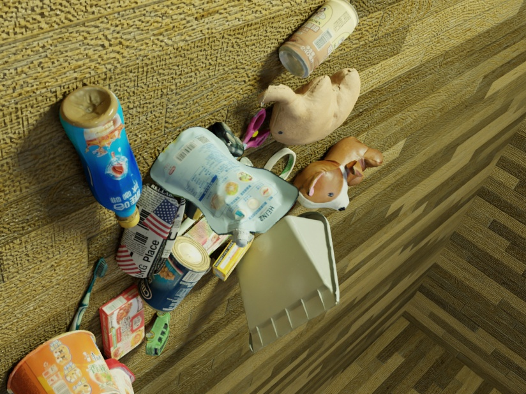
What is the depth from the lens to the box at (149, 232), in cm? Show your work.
Opposite edges: (168, 192), (130, 275)
Real size parallel to the image plane ~ 13.4 cm
Size in the image = sqrt((168 - 130)**2 + (275 - 192)**2) = 91 px
Focal length ~ 590 px
Distance = focal length * real size / size in the image = 590 * 13.4 / 91 = 86.9 cm
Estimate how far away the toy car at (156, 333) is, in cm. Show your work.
Opposite edges: (163, 311), (152, 355)
Real size parallel to the image plane ~ 8.4 cm
Size in the image = sqrt((163 - 152)**2 + (355 - 311)**2) = 45 px
Distance = focal length * real size / size in the image = 590 * 8.4 / 45 = 110.1 cm
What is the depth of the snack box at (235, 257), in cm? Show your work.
Opposite edges: (251, 234), (219, 278)
Real size parallel to the image plane ~ 10.1 cm
Size in the image = sqrt((251 - 219)**2 + (278 - 234)**2) = 54 px
Distance = focal length * real size / size in the image = 590 * 10.1 / 54 = 110.4 cm
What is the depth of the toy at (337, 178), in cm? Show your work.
Opposite edges: (360, 141), (306, 208)
Real size parallel to the image plane ~ 17.2 cm
Size in the image = sqrt((360 - 306)**2 + (208 - 141)**2) = 86 px
Distance = focal length * real size / size in the image = 590 * 17.2 / 86 = 118.0 cm
